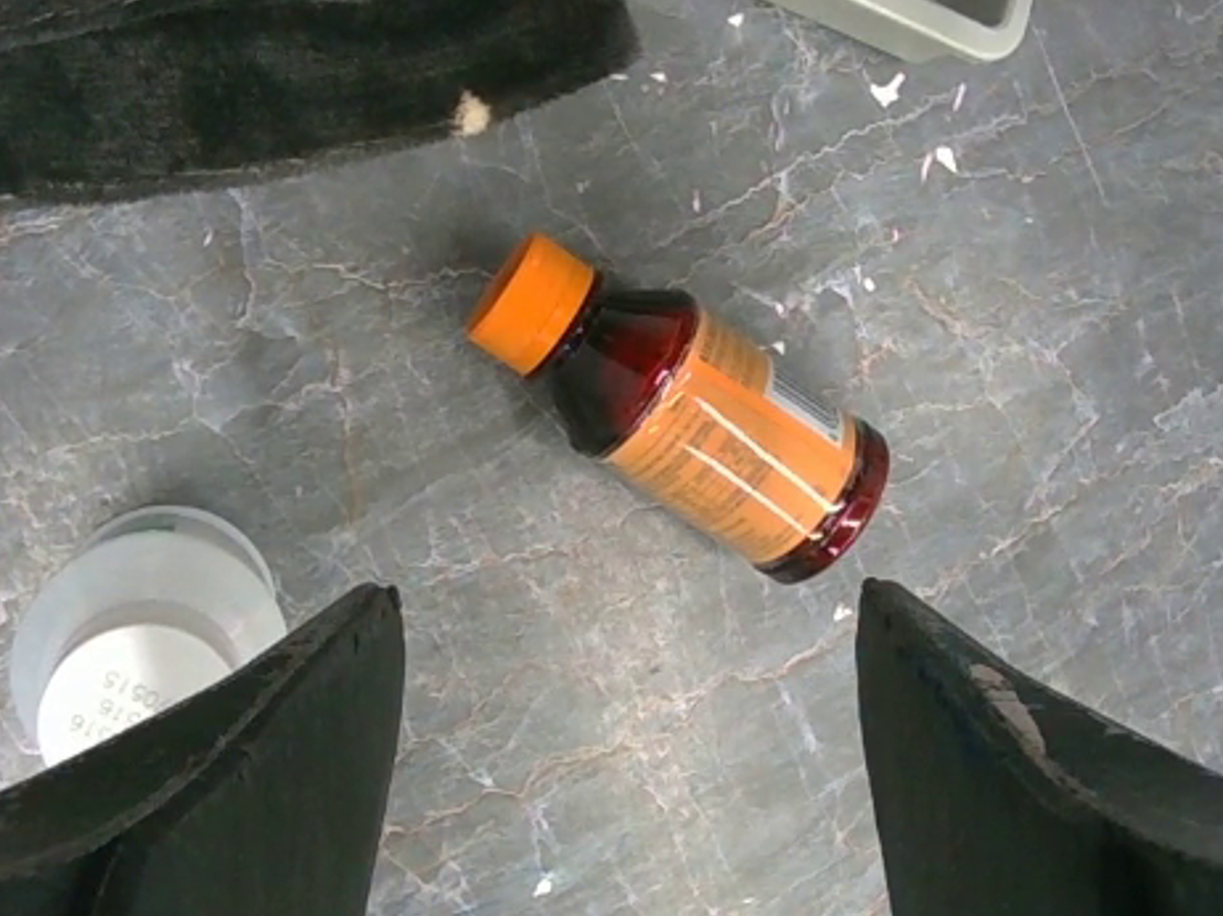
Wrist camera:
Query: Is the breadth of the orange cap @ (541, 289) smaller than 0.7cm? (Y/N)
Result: N
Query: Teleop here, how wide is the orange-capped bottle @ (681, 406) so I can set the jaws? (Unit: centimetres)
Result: 3.9cm
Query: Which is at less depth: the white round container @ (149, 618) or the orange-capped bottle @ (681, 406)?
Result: the white round container
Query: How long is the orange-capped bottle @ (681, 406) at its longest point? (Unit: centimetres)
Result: 9.9cm
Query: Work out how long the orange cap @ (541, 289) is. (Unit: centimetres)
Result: 2.7cm
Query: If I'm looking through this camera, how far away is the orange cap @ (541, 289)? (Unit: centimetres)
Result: 24.5cm
